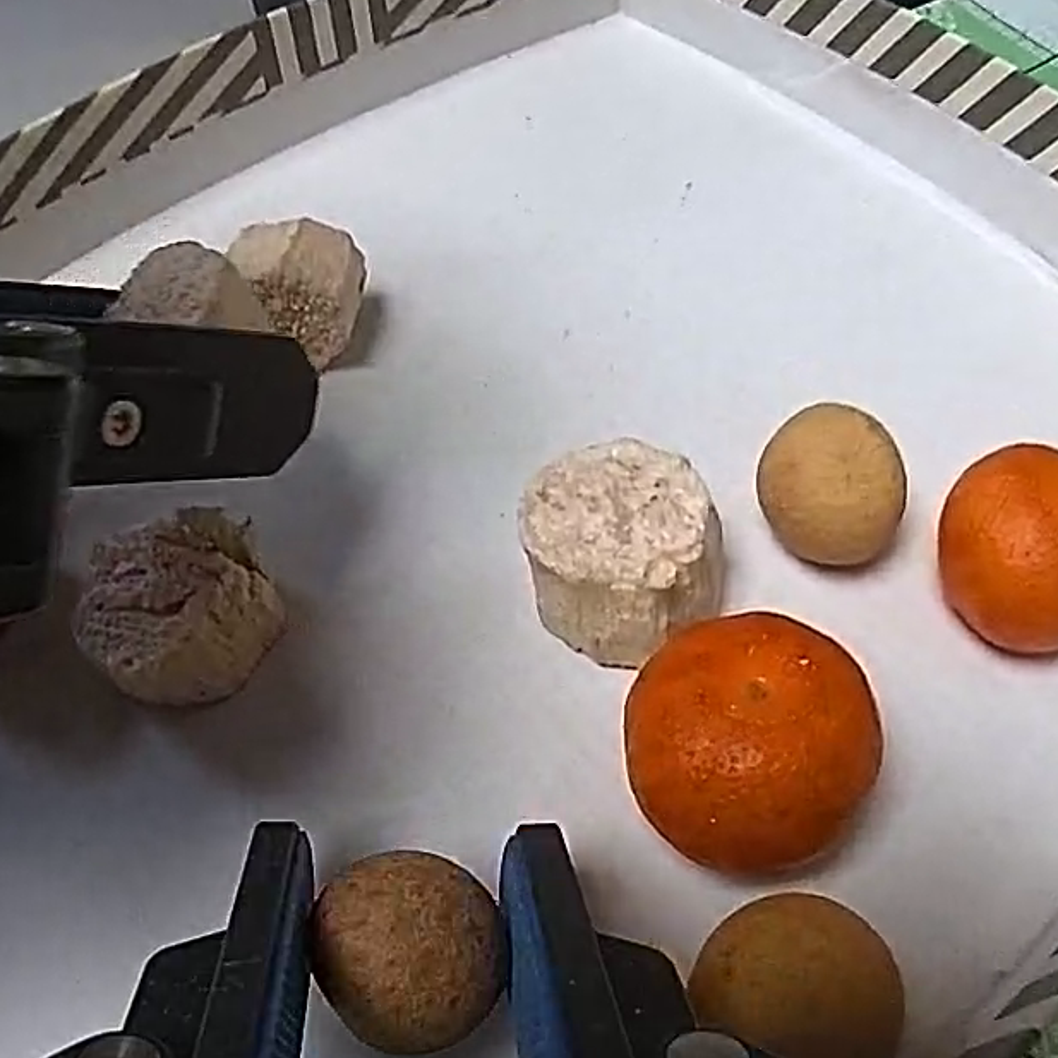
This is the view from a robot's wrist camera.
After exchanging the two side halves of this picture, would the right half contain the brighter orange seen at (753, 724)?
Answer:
No
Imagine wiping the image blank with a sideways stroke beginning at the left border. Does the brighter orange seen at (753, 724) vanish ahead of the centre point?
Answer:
No
